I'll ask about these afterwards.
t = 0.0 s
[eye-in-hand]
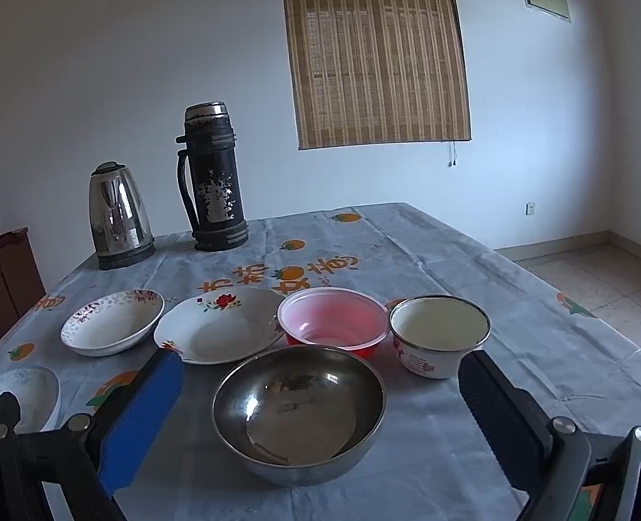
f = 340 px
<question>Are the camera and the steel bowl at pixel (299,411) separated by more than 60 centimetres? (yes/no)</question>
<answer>No.</answer>
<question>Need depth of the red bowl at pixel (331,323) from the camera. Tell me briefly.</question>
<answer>38.7 centimetres.</answer>
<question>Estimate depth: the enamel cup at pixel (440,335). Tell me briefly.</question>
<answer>Estimated at 36.0 centimetres.</answer>
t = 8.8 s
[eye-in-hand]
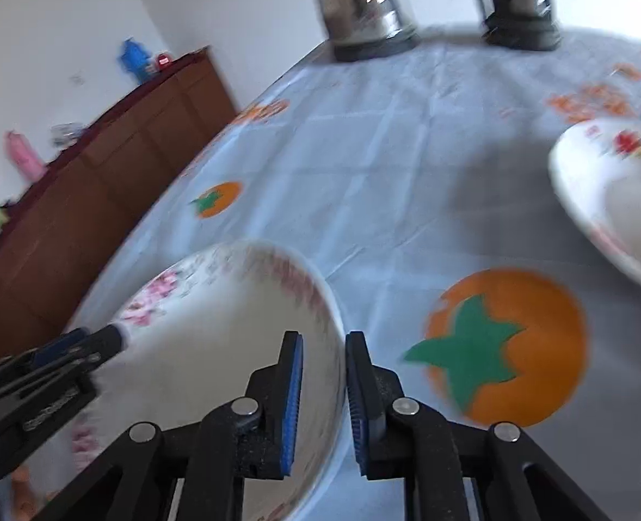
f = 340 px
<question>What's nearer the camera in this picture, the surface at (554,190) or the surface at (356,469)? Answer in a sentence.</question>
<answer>The surface at (356,469) is closest.</answer>
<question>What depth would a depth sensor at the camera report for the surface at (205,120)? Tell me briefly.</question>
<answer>Close to 210.0 centimetres.</answer>
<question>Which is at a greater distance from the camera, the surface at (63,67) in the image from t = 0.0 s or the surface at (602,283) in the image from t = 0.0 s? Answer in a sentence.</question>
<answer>The surface at (602,283) in the image from t = 0.0 s is more distant.</answer>
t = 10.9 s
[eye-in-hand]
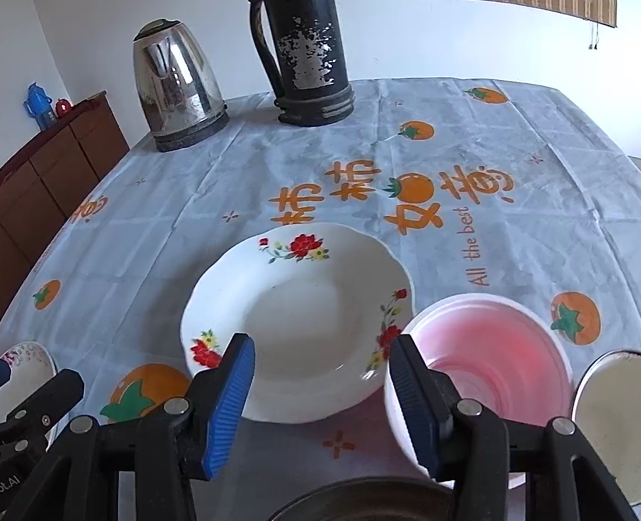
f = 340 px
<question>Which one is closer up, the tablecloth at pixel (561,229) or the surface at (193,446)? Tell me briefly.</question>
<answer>Going with the surface at (193,446).</answer>
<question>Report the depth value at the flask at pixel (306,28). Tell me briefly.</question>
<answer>Roughly 39.5 centimetres from the viewpoint.</answer>
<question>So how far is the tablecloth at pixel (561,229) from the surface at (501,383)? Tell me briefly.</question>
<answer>~19.4 centimetres</answer>
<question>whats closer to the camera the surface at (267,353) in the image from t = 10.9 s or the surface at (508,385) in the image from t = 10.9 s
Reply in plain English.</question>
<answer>Should be the surface at (508,385) in the image from t = 10.9 s.</answer>
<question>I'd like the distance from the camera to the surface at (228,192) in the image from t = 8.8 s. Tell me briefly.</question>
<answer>31.5 centimetres, roughly.</answer>
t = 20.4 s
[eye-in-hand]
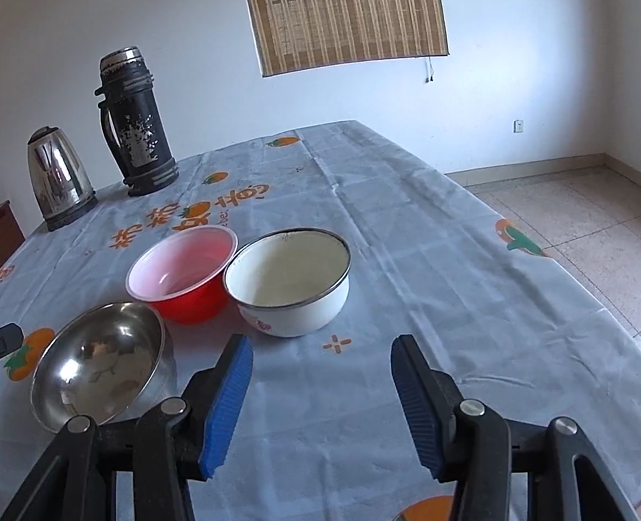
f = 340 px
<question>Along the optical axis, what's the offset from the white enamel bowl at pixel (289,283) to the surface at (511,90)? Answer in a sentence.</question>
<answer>The surface at (511,90) sits 158.9 centimetres further back.</answer>
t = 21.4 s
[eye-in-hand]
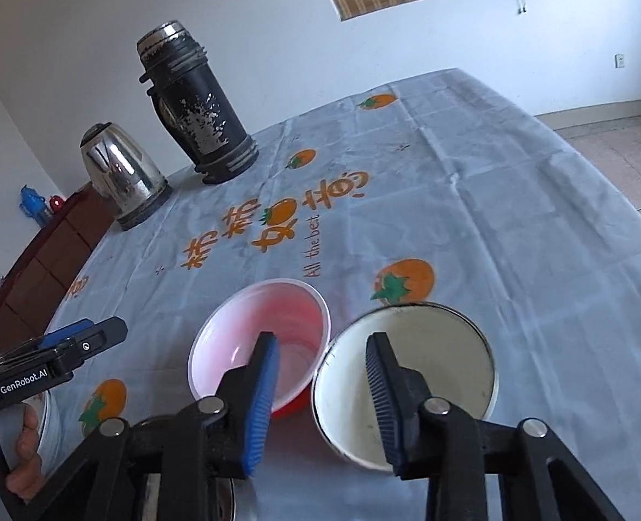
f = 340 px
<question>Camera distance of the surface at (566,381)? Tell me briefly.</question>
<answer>Somewhere near 16.3 centimetres.</answer>
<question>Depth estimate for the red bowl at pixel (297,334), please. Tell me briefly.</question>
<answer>Estimated at 26.6 centimetres.</answer>
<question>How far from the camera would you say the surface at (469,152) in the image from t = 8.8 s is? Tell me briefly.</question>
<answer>About 24.2 centimetres.</answer>
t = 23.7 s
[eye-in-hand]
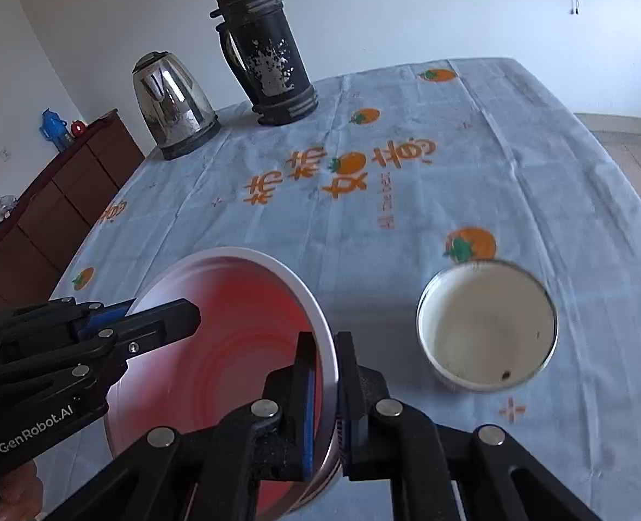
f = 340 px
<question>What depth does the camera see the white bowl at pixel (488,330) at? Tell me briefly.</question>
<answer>Roughly 25.0 centimetres from the viewpoint.</answer>
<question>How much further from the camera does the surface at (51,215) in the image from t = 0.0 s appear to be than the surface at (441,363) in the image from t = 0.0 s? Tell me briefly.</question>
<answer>Approximately 155.1 centimetres.</answer>
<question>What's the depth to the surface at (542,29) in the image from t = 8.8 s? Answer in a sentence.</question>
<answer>The surface at (542,29) in the image from t = 8.8 s sits about 31.9 centimetres away.</answer>
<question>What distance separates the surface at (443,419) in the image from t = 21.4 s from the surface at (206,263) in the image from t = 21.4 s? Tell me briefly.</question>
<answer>About 40.1 centimetres, straight-line.</answer>
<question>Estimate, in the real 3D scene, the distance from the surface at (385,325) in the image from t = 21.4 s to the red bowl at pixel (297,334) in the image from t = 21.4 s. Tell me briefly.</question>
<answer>8.4 centimetres</answer>
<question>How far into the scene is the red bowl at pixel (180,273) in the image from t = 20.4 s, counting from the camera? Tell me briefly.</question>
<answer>About 33.9 centimetres from the camera.</answer>
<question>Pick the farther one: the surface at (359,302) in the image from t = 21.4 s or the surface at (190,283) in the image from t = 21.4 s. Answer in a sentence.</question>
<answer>The surface at (190,283) in the image from t = 21.4 s is farther.</answer>
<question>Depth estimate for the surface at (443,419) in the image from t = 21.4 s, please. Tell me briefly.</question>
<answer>About 7.1 centimetres from the camera.</answer>
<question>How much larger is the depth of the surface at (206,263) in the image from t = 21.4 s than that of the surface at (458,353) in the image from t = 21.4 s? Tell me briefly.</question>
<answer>About 24.3 centimetres.</answer>
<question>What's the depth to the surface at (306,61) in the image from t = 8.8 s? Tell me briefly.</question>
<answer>Close to 56.9 centimetres.</answer>
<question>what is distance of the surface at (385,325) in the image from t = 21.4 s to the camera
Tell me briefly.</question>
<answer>Roughly 21.0 centimetres.</answer>
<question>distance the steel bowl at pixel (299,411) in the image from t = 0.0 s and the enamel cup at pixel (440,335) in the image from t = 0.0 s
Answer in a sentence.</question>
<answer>I'd say 19.6 centimetres.</answer>
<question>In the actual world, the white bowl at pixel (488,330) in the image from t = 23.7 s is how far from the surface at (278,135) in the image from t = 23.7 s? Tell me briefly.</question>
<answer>Somewhere around 49.5 centimetres.</answer>
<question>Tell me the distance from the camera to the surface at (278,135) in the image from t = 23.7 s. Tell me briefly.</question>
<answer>58.7 centimetres from the camera.</answer>
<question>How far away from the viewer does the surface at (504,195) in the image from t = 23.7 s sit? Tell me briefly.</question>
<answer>33.9 centimetres, roughly.</answer>
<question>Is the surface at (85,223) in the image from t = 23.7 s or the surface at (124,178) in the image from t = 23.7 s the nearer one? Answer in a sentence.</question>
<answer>That would be the surface at (85,223) in the image from t = 23.7 s.</answer>
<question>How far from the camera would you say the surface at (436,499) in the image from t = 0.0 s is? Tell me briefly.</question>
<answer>About 18.5 centimetres.</answer>
